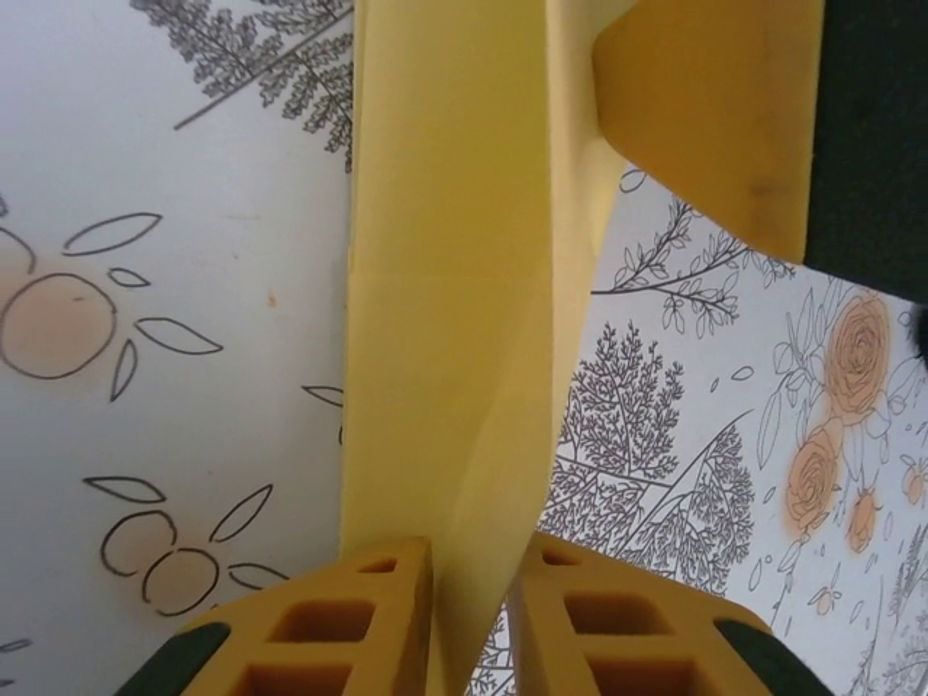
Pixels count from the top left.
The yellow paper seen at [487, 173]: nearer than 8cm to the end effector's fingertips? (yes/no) yes
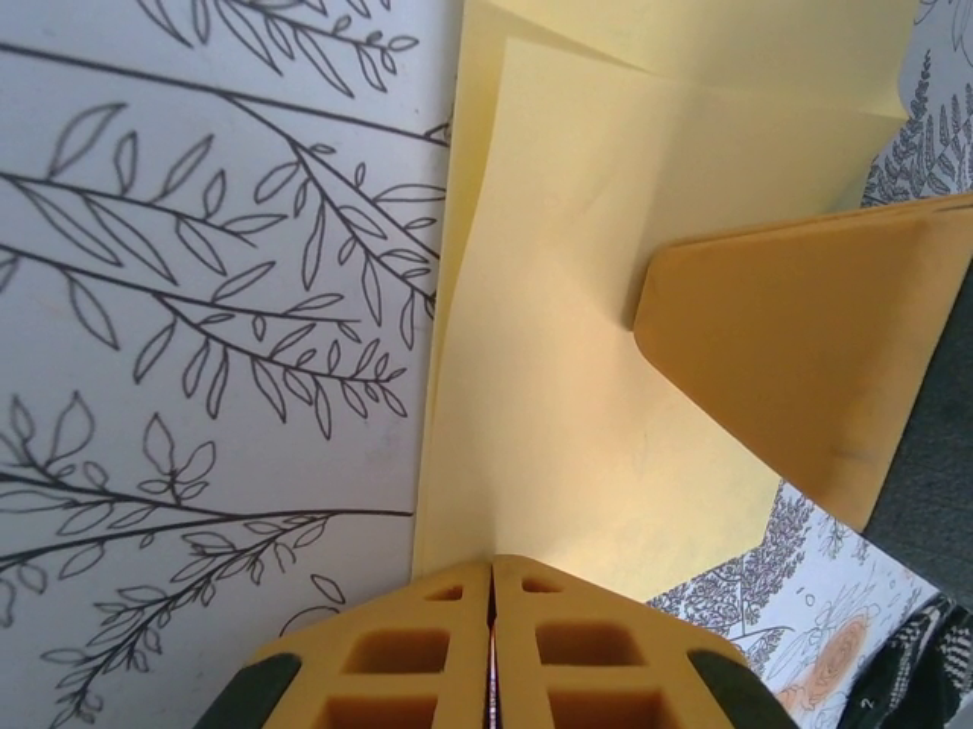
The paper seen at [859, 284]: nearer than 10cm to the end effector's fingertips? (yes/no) yes
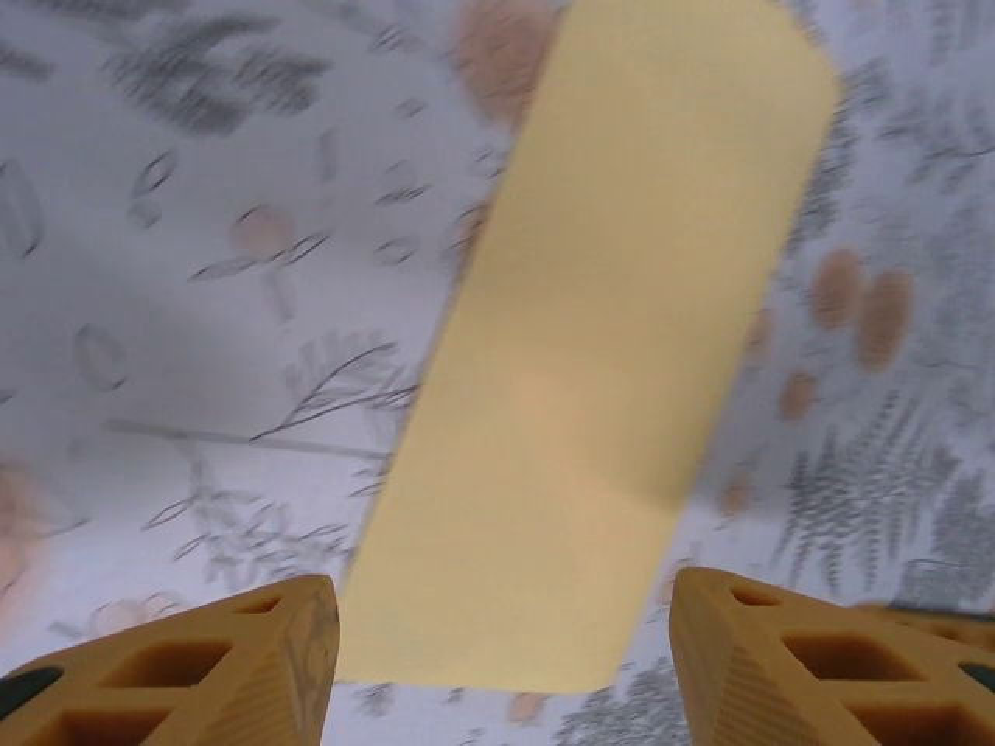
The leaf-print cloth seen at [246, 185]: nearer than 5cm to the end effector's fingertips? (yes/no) no
